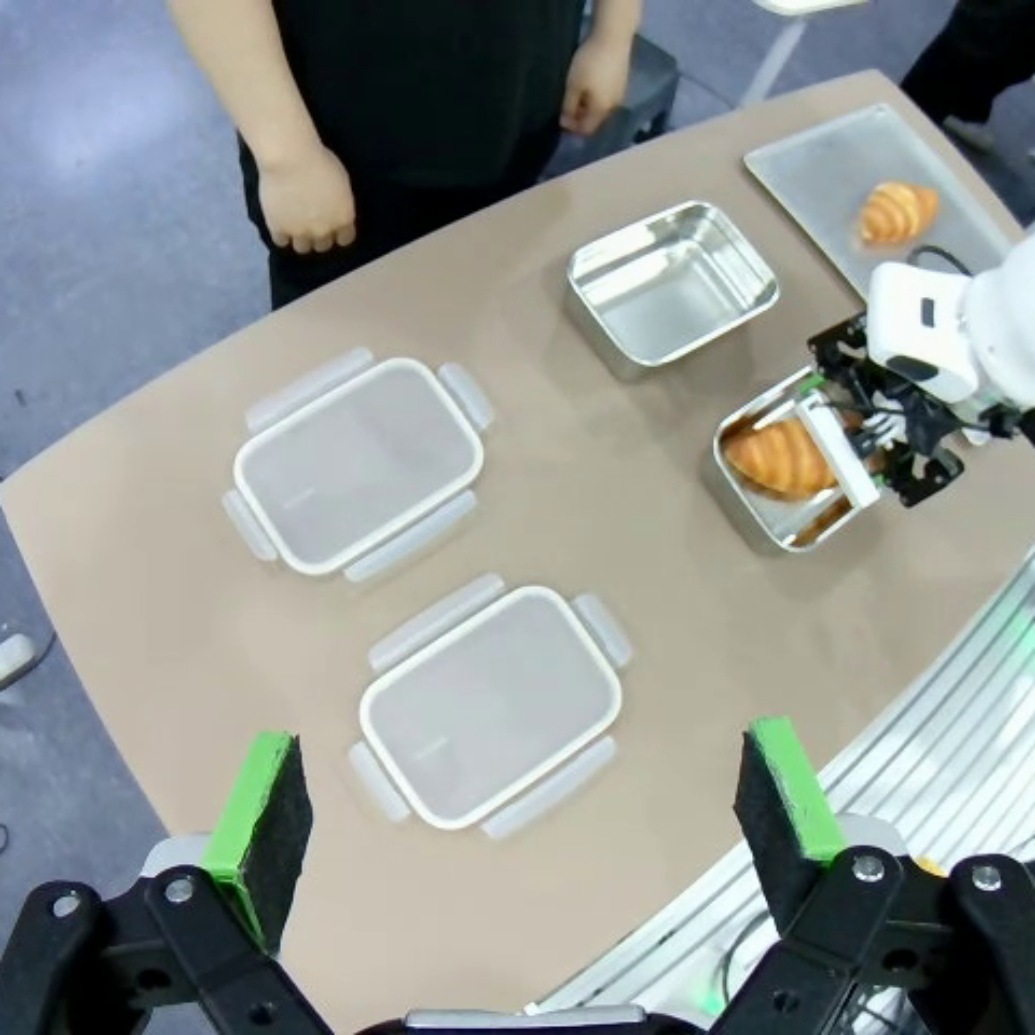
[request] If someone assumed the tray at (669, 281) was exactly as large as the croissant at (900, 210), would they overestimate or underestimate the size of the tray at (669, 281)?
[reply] Underestimate
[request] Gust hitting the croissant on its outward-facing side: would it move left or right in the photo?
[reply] Left
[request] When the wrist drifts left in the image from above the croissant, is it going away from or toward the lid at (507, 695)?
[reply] Toward
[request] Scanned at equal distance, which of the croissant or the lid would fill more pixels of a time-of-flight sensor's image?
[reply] The lid
